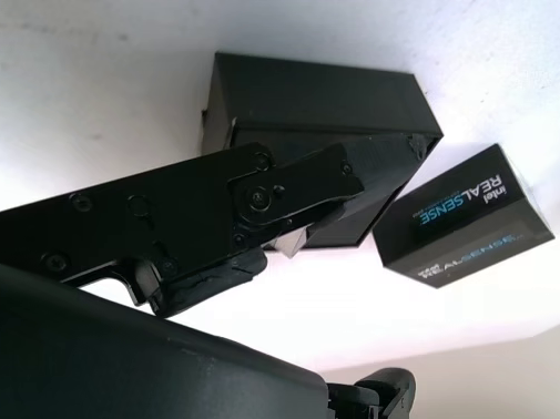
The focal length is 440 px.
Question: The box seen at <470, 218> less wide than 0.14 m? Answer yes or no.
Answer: Yes.

